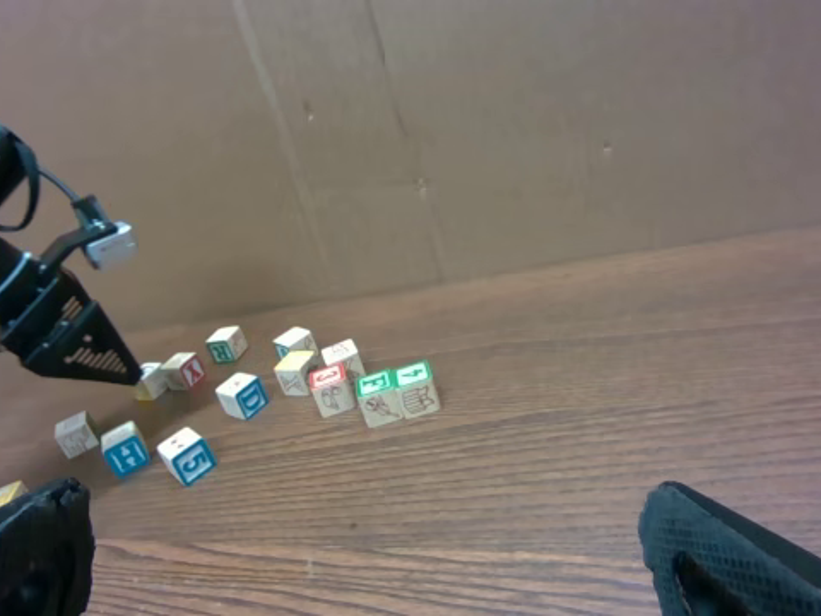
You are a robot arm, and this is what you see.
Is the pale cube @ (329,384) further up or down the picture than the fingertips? up
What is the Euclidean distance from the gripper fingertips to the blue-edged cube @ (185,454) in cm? 38.8
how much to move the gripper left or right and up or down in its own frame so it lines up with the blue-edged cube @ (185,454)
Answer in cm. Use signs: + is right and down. (-15.7, 22.0)
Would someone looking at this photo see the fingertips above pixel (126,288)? no
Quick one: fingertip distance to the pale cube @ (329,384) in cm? 37.3
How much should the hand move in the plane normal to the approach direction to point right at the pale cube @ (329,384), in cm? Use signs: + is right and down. (-4.5, 18.1)
